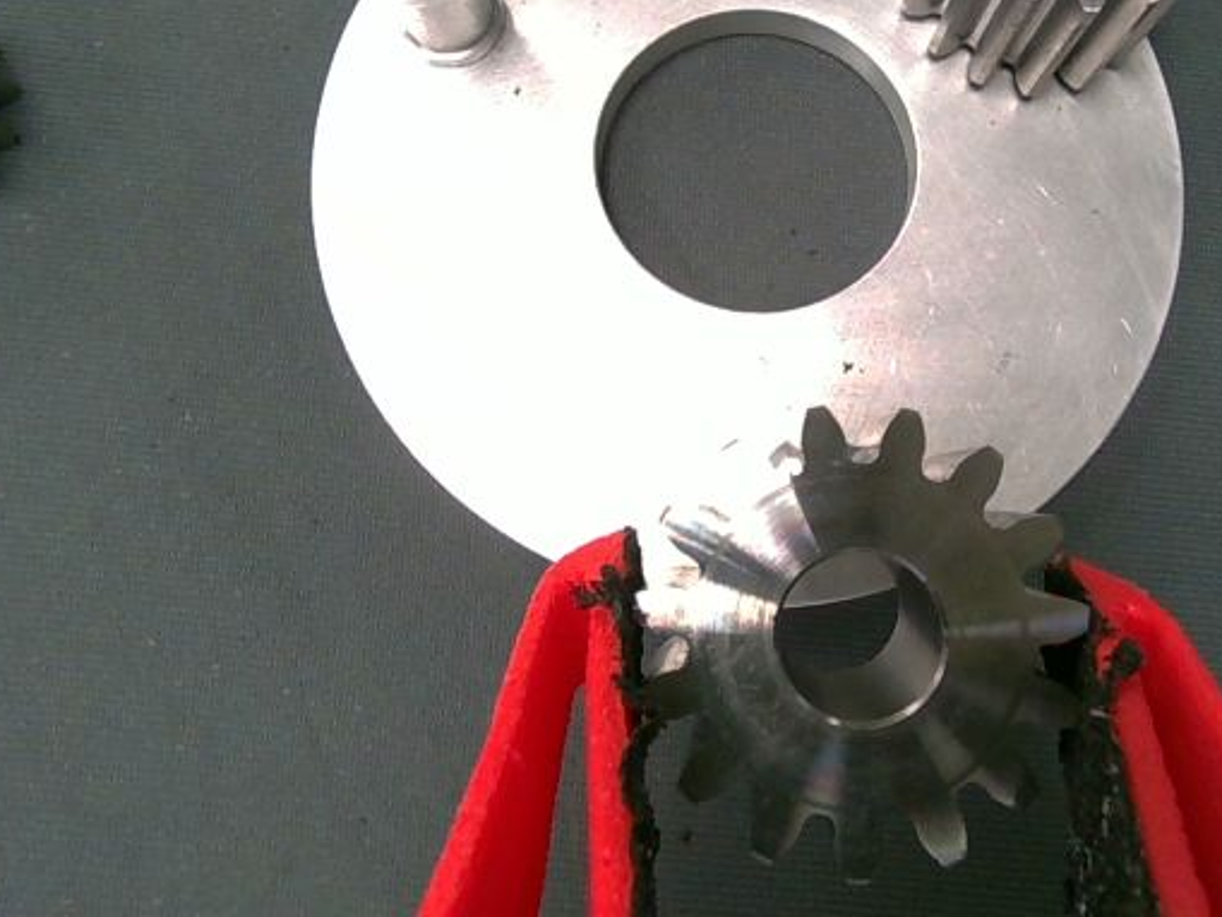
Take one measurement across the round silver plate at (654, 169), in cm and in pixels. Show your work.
Real size: about 12.8 cm
Endpoints: (315, 202), (1170, 119)
Size in the image = sqrt((1170 - 315)^2 + (202 - 119)^2) = 859 px
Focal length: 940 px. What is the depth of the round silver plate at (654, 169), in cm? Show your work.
Distance from the camera = focal length * real size / size in the image = 940 * 12.8 / 859 = 14.0 cm
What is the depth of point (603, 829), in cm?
6.7
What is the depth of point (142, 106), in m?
0.145
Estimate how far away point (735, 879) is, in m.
0.127
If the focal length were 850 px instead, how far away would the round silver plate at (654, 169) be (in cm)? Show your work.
Distance from the camera = focal length * real size / size in the image = 850 * 12.8 / 859 = 12.7 cm
